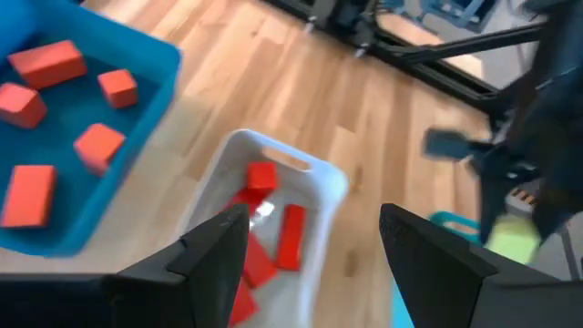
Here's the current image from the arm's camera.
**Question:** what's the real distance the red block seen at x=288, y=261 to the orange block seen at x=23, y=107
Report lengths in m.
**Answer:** 0.313 m

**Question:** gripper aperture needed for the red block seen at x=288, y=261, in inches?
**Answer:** 1.0 in

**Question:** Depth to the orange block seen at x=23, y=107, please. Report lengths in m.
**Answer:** 0.292 m

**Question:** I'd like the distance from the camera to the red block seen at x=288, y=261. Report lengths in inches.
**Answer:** 12.9 in

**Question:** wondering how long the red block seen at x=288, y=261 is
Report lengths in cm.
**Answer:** 7.3 cm

